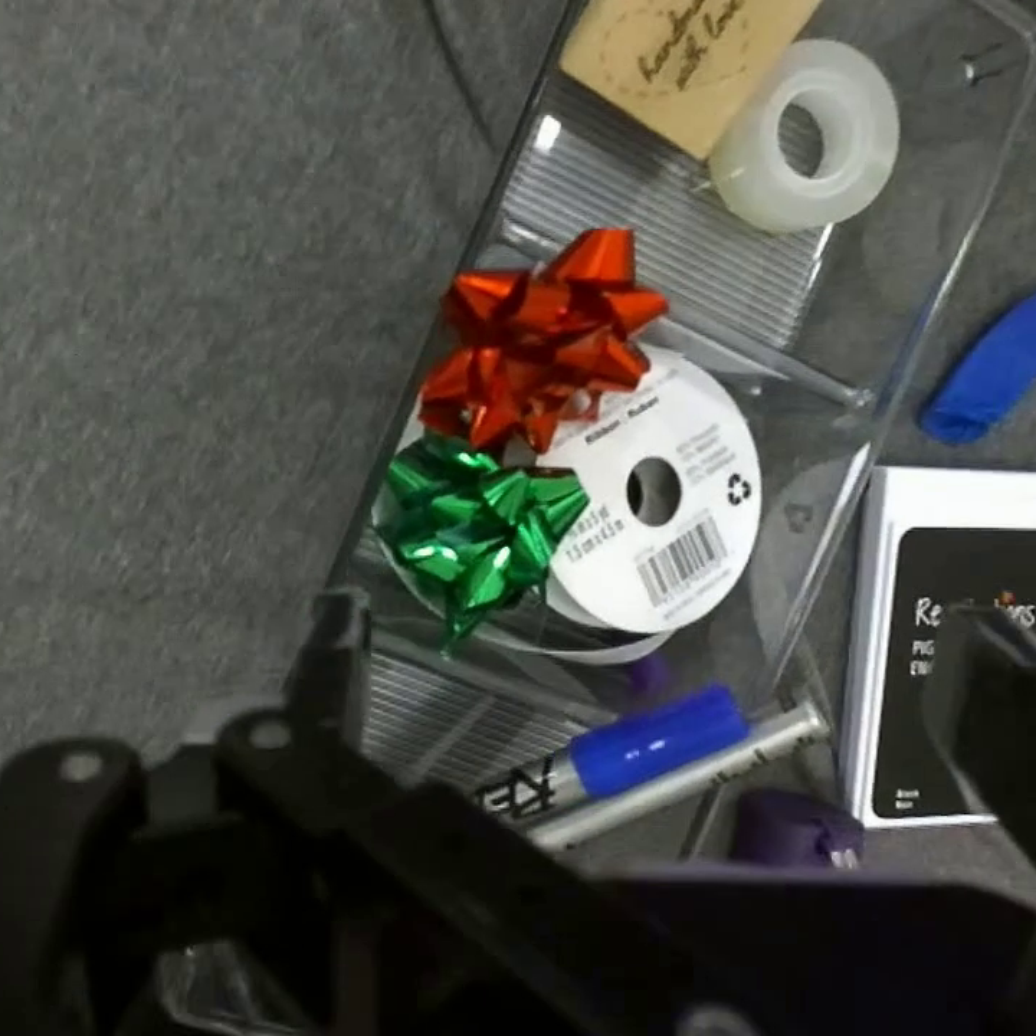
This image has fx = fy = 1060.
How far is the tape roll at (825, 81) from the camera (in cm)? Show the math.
Actual size: about 5.0 cm
Edge pixels: (752, 97), (877, 195)
Apparent size = sqrt((877 - 752)^2 + (195 - 97)^2) = 159 px
Distance = focal length * actual size / apparent size = 1060 * 5.0 / 159 = 33.3 cm
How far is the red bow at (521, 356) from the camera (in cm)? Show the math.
Actual size: about 6.3 cm
Edge pixels: (422, 390), (667, 307)
Apparent size = sqrt((667 - 422)^2 + (390 - 307)^2) = 259 px
Distance = focal length * actual size / apparent size = 1060 * 6.3 / 259 = 25.8 cm
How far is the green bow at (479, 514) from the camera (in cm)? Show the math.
Actual size: about 4.9 cm
Edge pixels: (426, 435), (529, 588)
Apparent size = sqrt((529 - 426)^2 + (588 - 435)^2) = 184 px
Distance = focal length * actual size / apparent size = 1060 * 4.9 / 184 = 28.2 cm
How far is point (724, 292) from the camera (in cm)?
33.1
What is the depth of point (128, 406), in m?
0.298
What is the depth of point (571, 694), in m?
0.324
